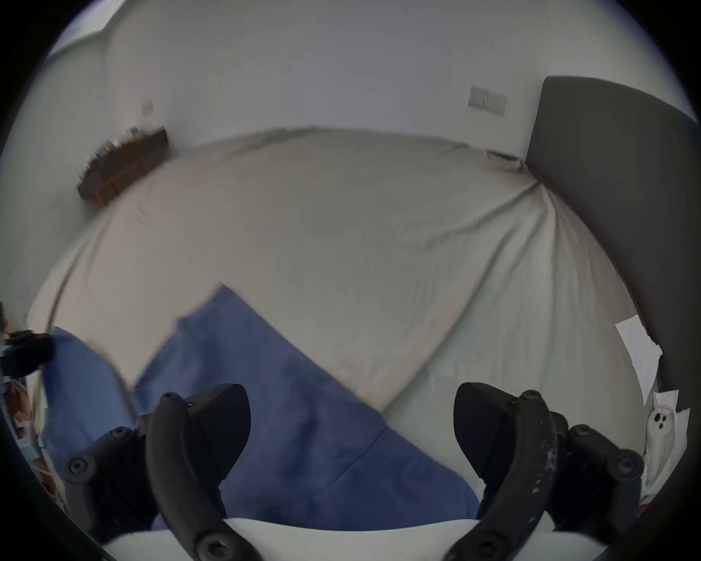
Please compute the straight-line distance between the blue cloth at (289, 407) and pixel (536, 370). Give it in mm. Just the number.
239
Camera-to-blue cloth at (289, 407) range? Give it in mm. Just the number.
146
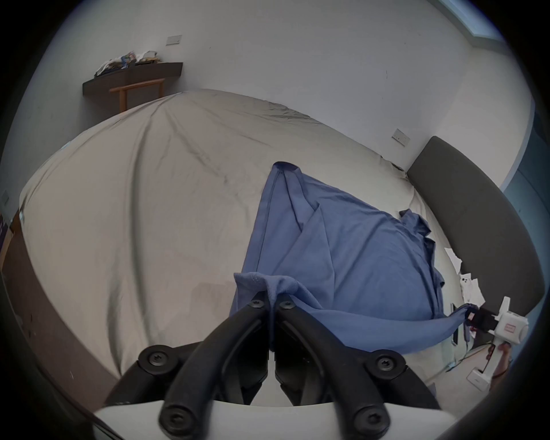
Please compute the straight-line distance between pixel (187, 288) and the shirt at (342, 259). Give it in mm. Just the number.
256
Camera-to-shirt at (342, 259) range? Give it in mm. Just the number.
278
